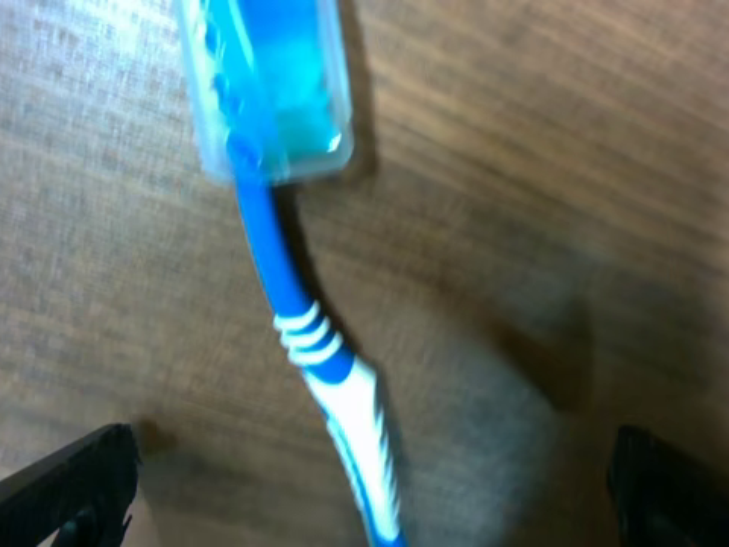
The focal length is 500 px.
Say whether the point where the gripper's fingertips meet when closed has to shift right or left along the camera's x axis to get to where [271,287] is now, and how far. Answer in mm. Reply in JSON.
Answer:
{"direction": "left", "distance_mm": 18}

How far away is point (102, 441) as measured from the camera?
85mm

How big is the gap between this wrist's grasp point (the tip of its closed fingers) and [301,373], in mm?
20

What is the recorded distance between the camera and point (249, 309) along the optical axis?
0.096 m

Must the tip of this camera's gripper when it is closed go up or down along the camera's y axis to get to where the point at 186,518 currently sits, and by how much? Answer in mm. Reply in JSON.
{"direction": "down", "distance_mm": 20}

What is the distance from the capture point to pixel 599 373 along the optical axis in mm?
102

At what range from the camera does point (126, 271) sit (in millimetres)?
93

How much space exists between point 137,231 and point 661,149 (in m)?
0.099

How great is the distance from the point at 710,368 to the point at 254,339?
9.6 cm

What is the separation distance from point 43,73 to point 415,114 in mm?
64

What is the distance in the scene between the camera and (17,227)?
0.297 feet

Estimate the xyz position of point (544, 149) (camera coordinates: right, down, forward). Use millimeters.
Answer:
(33, -23, 90)

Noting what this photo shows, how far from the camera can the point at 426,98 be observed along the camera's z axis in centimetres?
8.7

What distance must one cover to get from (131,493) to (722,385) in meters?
0.124

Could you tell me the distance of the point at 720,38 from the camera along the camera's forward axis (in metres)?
0.086

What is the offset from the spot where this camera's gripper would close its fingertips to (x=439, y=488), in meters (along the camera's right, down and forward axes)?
(0.015, 0.014, 0.013)

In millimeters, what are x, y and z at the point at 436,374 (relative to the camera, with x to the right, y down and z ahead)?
(15, 21, 101)

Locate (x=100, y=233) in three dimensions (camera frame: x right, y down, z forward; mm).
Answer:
(-48, -7, 91)

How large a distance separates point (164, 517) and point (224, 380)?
3.6 cm

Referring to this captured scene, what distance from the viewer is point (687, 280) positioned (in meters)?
0.098

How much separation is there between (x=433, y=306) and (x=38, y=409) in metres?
0.082

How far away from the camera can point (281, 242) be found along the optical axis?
0.087 meters
